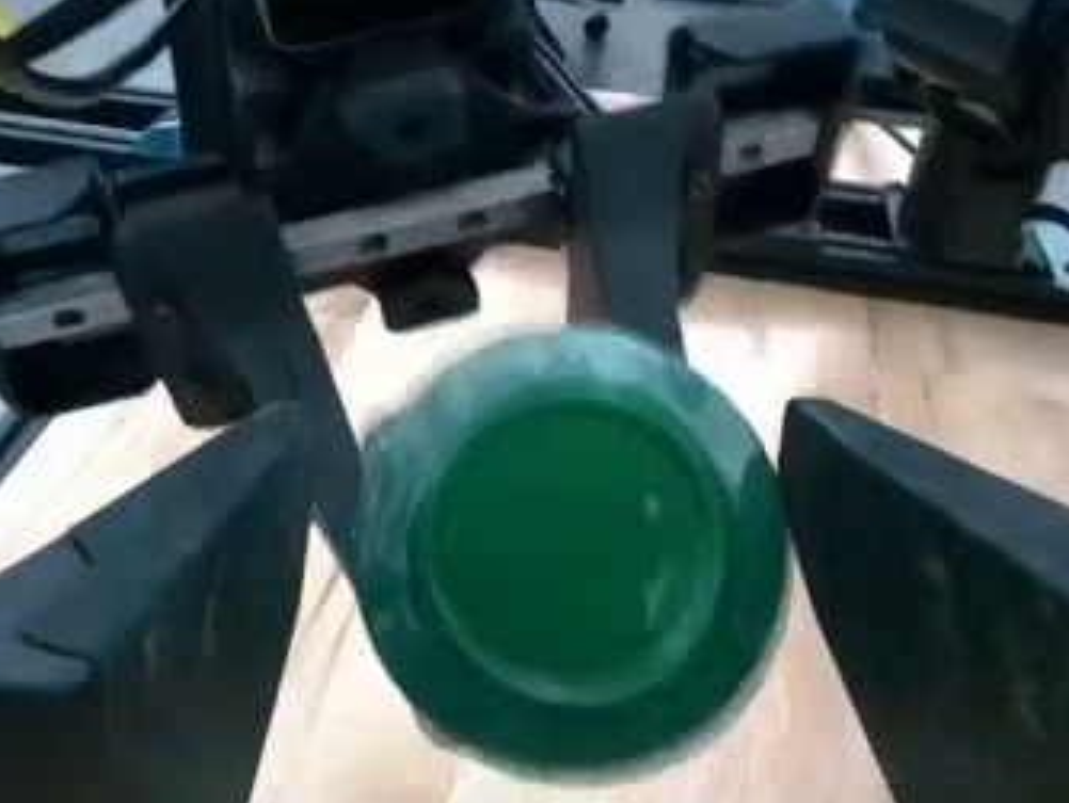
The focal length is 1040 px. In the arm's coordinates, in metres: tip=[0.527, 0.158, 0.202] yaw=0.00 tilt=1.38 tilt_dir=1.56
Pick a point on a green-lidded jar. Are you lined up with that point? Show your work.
Green-lidded jar: at (574, 519)
Spot straight below the gripper: (554, 456)
Offset right in the picture: about 0.001 m
Offset up in the picture: about -0.013 m
Picture right, in the arm's axes = (cos(yaw), sin(yaw)) = (cos(0.00), sin(0.00)) = (1.000, 0.000)
Picture up, in the arm's axes = (-sin(yaw), cos(yaw)) = (0.000, 1.000)
Move = offset right * picture right + offset up * picture up = 0.001 * (1.000, 0.000) + (-0.013) * (0.000, 1.000) = (0.001, -0.013) m
Goal = tip + move = (0.527, 0.158) + (0.001, -0.013) = (0.528, 0.145) m
Distance to move = sqrt(0.001^2 + (-0.013)^2) = 0.013 m
Lined up (within 0.02 m)? 0.013 < 0.02, so yes
